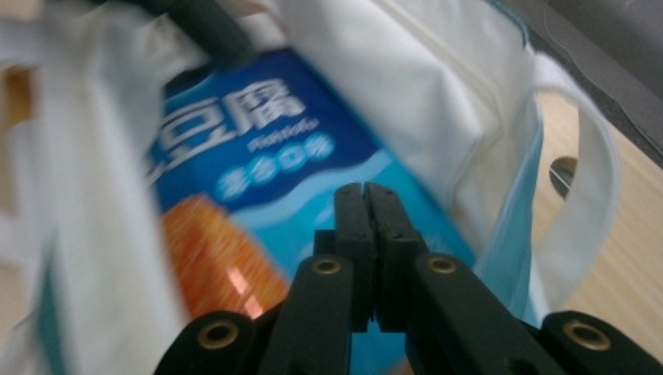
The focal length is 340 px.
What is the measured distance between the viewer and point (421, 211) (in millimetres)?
159

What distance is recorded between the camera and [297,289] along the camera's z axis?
2.47 inches

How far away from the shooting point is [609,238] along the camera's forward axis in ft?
0.883

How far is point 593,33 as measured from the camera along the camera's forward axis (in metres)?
1.756

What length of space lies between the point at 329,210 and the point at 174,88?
0.125 m

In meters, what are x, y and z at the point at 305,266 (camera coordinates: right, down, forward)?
(-0.005, 0.016, 0.070)

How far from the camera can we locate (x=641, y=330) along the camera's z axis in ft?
0.787

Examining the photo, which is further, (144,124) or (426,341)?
(144,124)

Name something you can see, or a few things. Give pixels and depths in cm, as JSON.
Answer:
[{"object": "packet", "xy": [258, 133], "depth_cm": 17.9}]

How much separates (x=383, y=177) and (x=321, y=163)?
0.032 m

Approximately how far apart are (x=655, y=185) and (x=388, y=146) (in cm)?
28.4

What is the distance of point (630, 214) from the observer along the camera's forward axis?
0.923 ft

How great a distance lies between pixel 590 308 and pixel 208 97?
29.6cm

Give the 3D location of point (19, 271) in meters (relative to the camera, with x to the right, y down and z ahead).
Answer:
(-0.191, 0.052, 0.207)

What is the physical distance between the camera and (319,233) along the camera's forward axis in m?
0.088

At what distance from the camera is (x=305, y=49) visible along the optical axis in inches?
8.33

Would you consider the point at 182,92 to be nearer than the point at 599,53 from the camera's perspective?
Yes
